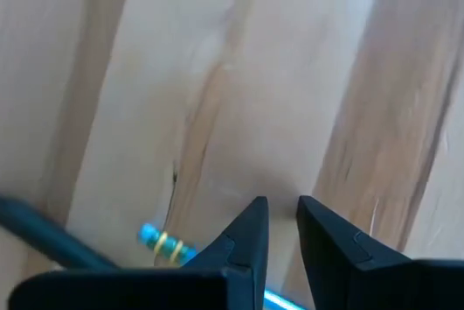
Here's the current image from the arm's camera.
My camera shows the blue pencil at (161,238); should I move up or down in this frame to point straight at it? Down.
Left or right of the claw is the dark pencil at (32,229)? Left for the dark pencil at (32,229).
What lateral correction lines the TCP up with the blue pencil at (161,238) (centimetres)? Roughly 4.8cm left.
